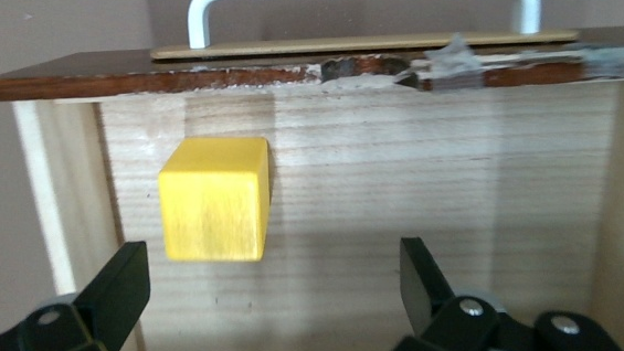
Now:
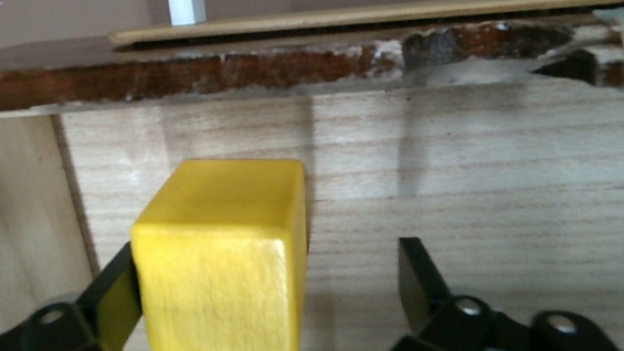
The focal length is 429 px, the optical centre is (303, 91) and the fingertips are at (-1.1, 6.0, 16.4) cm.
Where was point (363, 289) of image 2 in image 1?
[308, 230]
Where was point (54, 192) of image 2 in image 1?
[94, 158]
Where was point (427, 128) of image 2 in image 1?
[351, 118]
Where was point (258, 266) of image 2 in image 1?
[238, 197]
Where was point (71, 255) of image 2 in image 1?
[102, 203]
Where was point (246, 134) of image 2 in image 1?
[231, 119]
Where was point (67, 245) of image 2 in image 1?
[100, 195]
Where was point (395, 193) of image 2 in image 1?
[330, 162]
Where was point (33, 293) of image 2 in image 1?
[83, 224]
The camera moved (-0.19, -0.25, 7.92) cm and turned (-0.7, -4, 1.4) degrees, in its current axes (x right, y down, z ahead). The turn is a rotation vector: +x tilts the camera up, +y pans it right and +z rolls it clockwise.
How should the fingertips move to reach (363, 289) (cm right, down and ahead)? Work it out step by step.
In image 1: (308, 230)
Lens distortion: small
Corrected for the turn = (308, 230) rotated by (0.7, 4, -1.4) degrees = (341, 224)
Parallax in y = 224 - 289 = -65 px
Pixels from centre = 224 - 91 = 133 px
Depth = (focal length * move down - pixels from centre * move ahead) / parallax = (429 * (-0.25) - 133 * 7.92) / (-65) = (-107.25 - 1053.36) / (-65) = -1160.61 / (-65) = 17.9 cm
Right of the camera = (x - centre x) * depth / focal length = (363 - 303) * 17.9 / 429 = 2.5 cm
Down from the camera = (y - centre y) * depth / focal length = (289 - 91) * 17.9 / 429 = 8.3 cm
From the fingertips = (right, down, depth) - fingertips = (2.5, 8.3, 17.9) - (-1.1, 6.0, 16.4) = (3.6, 2.3, 1.5) cm
If I closed now, would that point be between the fingertips? no
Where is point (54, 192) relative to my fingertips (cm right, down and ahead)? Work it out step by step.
In image 1: (94, 158)
Lens distortion: small
Corrected for the turn = (94, 158) rotated by (0.7, 4, -1.4) degrees = (132, 155)
Parallax in x = 132 - 54 = 78 px
Pixels from centre = 132 - 303 = -171 px
Depth = (focal length * move right - pixels from centre * move ahead) / parallax = (429 * (-0.19) - (-171) * 7.92) / 78 = (-81.51 - (-1354.32)) / 78 = 1272.81 / 78 = 16.3 cm
Right of the camera ≈ -9.6 cm
Down from the camera ≈ 3.9 cm
From the fingertips = (right, down, depth) - fingertips = (-9.6, 3.9, 16.3) - (-1.1, 6.0, 16.4) = (-8.5, -2.1, -0.1) cm
If I closed now, would that point be between the fingertips? no
